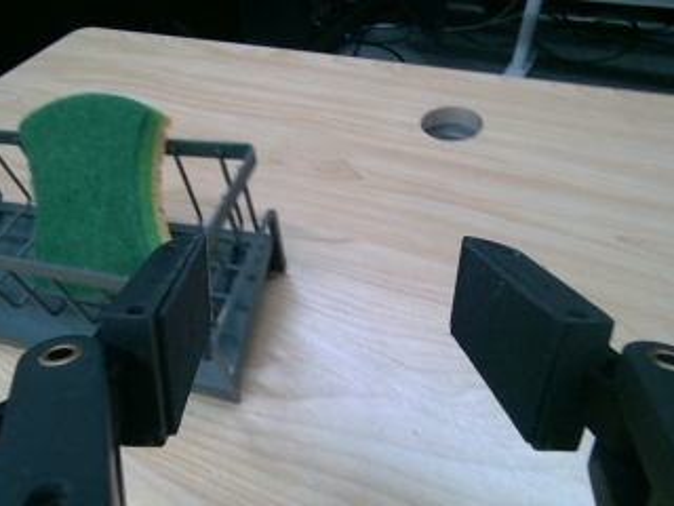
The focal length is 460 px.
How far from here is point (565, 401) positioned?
0.075m

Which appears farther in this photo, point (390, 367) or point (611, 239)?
point (611, 239)

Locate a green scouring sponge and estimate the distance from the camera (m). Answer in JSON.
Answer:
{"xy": [95, 195], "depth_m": 0.211}

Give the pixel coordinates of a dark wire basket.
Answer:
(222,218)

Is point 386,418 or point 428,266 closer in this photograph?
point 386,418

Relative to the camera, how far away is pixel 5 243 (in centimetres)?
28.5

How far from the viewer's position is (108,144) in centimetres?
21.1

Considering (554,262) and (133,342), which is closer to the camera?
(133,342)

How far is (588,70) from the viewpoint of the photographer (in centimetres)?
159.4

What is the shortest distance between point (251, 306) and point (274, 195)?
0.407 feet

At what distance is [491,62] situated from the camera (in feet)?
5.437

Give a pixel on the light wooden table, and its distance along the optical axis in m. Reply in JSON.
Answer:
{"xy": [525, 178], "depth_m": 0.345}

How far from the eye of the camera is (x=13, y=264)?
7.44 inches

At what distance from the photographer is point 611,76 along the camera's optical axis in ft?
5.123

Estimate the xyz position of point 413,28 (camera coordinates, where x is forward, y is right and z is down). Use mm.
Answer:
(1850, 301, -893)

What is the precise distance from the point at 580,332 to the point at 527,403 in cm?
1.6

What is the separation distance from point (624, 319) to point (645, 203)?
3.94 inches

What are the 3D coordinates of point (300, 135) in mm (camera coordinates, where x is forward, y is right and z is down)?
(397, -33, -102)

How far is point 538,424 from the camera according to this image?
76mm

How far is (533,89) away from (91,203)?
0.376 metres
